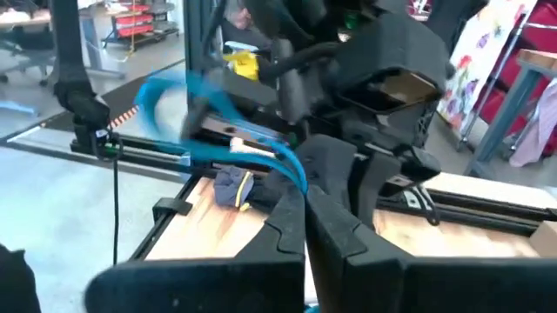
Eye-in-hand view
Operator: So how far away from us is pixel (164, 48) in this picture? Roughly is fine.
Robot: 4635 mm
Operator: How far off is pixel (323, 53) from whoever took this picture? Roughly is fine.
Robot: 168 mm
Operator: If you measured straight from pixel (323, 53) to pixel (360, 76) with a ruler, what would you get? Roughly is fine.
Robot: 36 mm
Operator: Estimate the distance that separates pixel (216, 88) and pixel (164, 48). Roughly is fine.
Robot: 5155 mm
